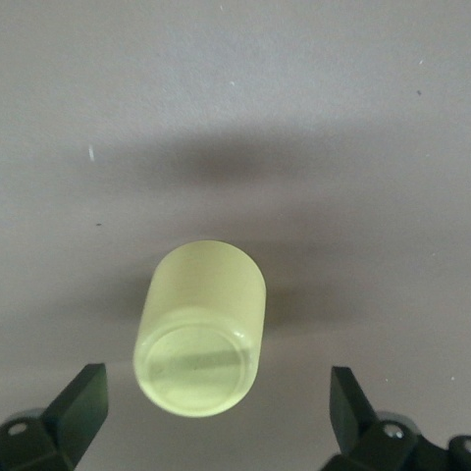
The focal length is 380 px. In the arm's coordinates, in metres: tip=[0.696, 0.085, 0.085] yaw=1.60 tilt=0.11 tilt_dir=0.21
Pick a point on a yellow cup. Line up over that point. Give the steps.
Yellow cup: at (200, 331)
Spot straight below the gripper: (223, 367)
Error right in the image ~ -0.008 m
Error up in the image ~ 0.018 m
Image right, in the arm's axes = (cos(yaw), sin(yaw)) = (cos(1.60), sin(1.60)) = (-0.029, 1.000)
Image up, in the arm's axes = (-sin(yaw), cos(yaw)) = (-1.000, -0.029)
Move = error right * image right + error up * image up = -0.008 * (-0.029, 1.000) + 0.018 * (-1.000, -0.029) = (-0.018, -0.009) m
Goal = tip + move = (0.696, 0.085) + (-0.018, -0.009) = (0.678, 0.076) m
Distance to move = sqrt((-0.018)**2 + (-0.009)**2) = 0.02012 m
Lined up to begin with (within 0.02 m)? 0.02012 >= 0.02, so no
